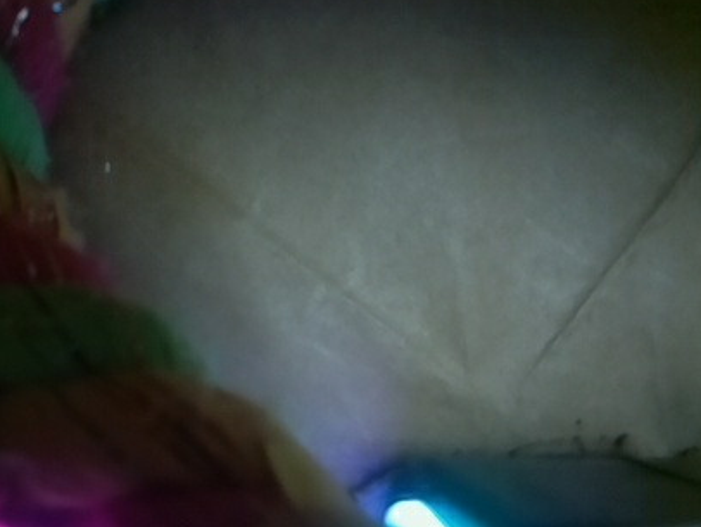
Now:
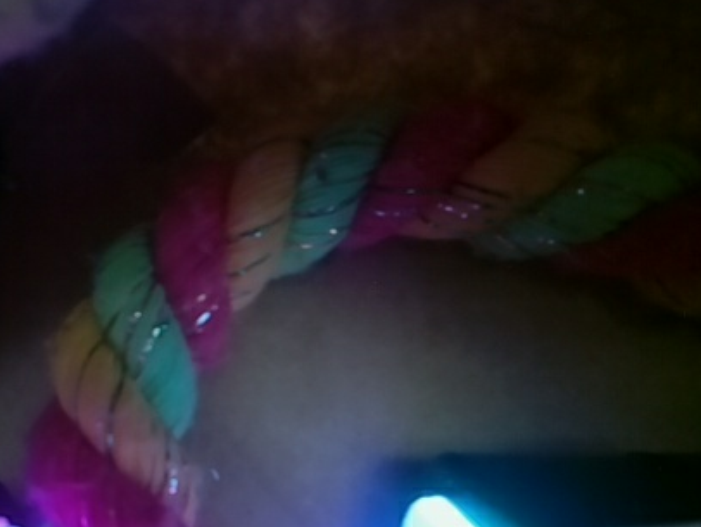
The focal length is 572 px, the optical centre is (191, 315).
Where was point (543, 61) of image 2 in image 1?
out of view
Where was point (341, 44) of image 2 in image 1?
out of view
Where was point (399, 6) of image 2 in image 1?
out of view
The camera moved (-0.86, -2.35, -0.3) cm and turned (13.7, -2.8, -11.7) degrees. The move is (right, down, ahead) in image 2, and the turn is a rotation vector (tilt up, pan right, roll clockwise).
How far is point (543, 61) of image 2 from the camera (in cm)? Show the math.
Same point in image 1: out of view, so can't triangulate
Depth ≈ 7.0 cm
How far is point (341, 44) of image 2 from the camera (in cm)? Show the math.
Same point in image 1: out of view, so can't triangulate
Depth ≈ 7.2 cm
